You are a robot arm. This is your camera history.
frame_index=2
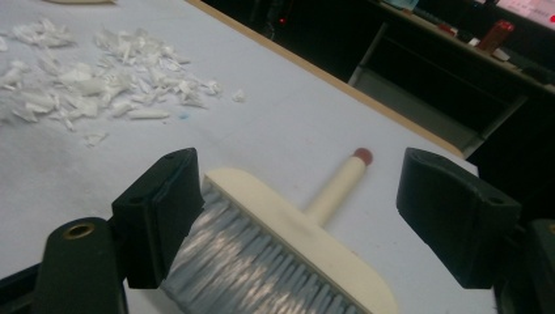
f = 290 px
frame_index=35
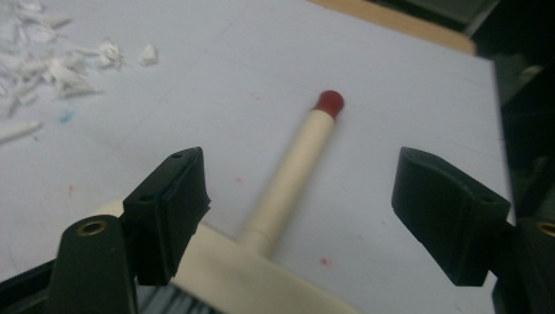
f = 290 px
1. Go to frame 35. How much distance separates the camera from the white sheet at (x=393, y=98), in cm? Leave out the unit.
26.5
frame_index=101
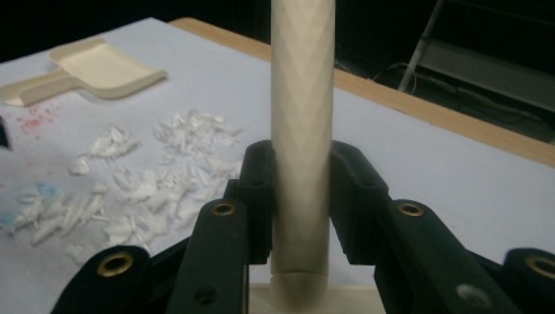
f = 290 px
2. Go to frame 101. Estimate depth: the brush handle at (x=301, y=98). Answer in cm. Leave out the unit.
9.3
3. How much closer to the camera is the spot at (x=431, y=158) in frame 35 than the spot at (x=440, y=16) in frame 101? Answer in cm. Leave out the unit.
124.1
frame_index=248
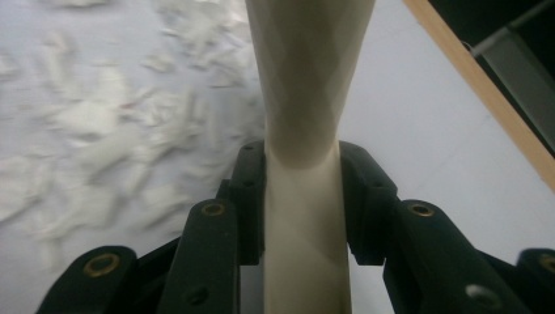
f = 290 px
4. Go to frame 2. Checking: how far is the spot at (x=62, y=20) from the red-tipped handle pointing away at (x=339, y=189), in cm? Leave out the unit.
37.8
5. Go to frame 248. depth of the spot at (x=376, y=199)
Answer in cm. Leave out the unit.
7.6
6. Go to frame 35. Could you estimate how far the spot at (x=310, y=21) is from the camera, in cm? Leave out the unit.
31.6
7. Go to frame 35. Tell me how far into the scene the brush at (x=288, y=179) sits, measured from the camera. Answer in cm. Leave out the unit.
19.5
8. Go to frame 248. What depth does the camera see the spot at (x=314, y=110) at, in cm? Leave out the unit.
8.1
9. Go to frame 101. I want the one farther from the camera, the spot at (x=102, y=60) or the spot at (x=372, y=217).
spot at (x=102, y=60)
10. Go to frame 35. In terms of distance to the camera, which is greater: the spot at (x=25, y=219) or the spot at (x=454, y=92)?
spot at (x=454, y=92)
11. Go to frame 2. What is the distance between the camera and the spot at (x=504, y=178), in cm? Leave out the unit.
151.6
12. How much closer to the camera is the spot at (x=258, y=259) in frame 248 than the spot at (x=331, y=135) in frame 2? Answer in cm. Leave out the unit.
27.7
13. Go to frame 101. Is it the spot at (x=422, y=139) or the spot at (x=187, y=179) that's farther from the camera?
spot at (x=422, y=139)
